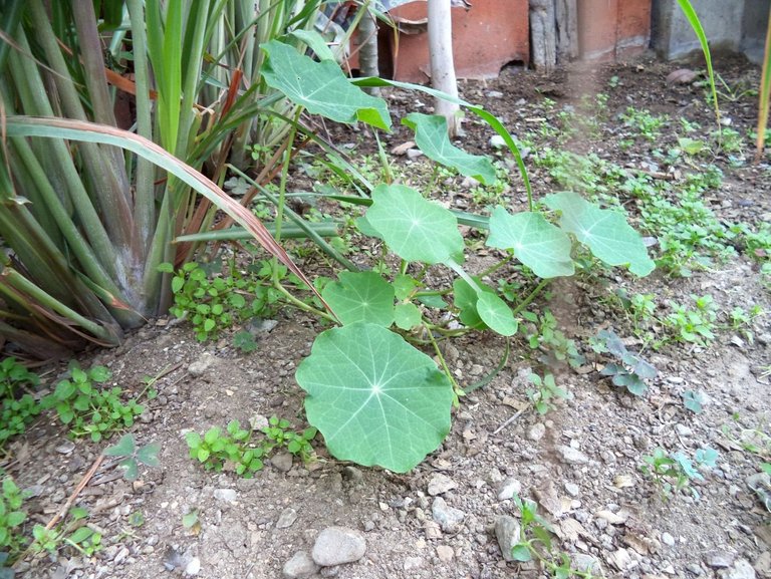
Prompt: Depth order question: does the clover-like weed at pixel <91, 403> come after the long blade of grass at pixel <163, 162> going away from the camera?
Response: Yes

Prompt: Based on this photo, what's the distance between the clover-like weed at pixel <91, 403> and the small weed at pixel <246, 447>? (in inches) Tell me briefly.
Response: roughly 5 inches

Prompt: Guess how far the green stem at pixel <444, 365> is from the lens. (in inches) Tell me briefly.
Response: 24 inches or so.

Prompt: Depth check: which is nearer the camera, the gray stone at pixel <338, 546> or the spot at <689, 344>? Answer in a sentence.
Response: The closer one is the gray stone at pixel <338, 546>.

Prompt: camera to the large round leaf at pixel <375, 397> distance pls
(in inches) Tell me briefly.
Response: 22 inches or so.

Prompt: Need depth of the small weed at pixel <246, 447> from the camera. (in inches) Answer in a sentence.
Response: The camera is 24 inches from the small weed at pixel <246, 447>.

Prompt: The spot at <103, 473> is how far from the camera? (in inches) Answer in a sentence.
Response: It's 23 inches away.

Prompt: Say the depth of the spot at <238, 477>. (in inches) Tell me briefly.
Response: 23 inches.

